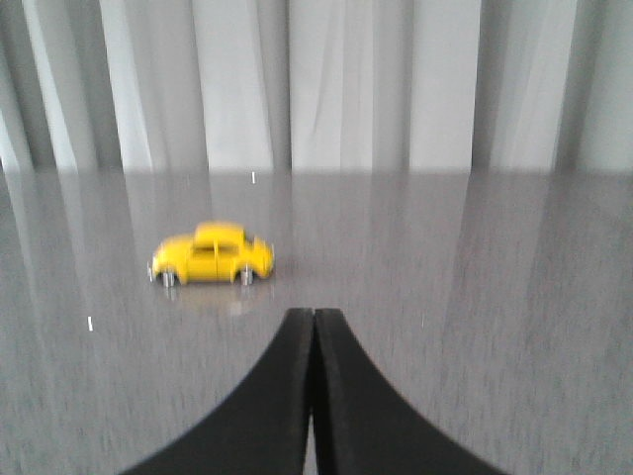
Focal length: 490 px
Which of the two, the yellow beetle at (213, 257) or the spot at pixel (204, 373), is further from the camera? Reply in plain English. That's the yellow beetle at (213, 257).
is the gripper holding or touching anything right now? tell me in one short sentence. no, the gripper doesn't seem to be holding or touching anything.
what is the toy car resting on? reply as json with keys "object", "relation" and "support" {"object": "toy car", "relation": "on", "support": "grey surface"}
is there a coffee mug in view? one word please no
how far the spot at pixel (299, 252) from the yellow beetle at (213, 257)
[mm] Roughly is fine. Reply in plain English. ~97 mm
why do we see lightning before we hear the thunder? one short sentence light travels much faster than sound, so the flash reaches us first.
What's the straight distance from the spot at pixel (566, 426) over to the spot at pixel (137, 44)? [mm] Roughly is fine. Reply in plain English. About 679 mm, straight-line.
